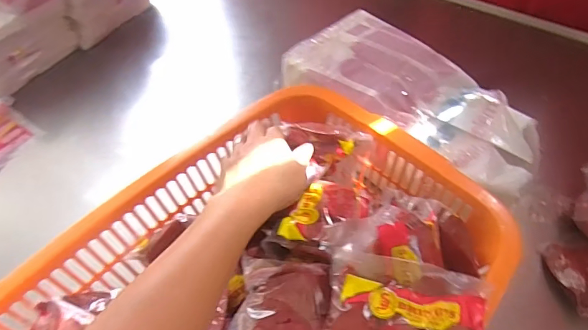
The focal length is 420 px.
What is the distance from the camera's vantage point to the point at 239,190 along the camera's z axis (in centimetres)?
38.3

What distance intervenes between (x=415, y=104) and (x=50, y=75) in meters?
0.67

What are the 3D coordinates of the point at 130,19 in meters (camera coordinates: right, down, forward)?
(-0.334, -0.301, 0.933)

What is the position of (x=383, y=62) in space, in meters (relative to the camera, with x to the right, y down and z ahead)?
(0.137, -0.153, 0.623)

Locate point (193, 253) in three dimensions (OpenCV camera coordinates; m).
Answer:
(-0.075, 0.069, 0.331)

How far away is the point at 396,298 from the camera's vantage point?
35.3 cm

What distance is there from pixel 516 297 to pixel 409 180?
27.1 centimetres

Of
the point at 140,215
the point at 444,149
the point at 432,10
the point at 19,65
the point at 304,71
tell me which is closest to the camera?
the point at 140,215

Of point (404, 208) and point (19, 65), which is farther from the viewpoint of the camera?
point (19, 65)

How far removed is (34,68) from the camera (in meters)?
0.83

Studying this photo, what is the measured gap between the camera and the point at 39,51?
2.713 feet

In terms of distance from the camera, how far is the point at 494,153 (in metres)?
0.57

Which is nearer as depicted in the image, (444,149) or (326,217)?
(326,217)

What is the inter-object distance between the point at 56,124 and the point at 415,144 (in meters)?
0.64

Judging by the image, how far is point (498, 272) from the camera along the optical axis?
391 mm

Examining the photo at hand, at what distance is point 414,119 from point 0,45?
696mm

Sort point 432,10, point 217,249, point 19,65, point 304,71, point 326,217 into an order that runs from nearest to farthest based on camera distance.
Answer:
point 217,249, point 326,217, point 304,71, point 19,65, point 432,10

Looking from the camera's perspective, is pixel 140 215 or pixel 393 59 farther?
pixel 393 59

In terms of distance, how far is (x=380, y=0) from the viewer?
3.228 feet

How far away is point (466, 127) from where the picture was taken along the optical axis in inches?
23.22

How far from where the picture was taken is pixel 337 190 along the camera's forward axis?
1.617ft

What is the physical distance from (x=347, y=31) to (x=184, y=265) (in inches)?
18.77

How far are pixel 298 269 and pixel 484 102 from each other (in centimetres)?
39.8
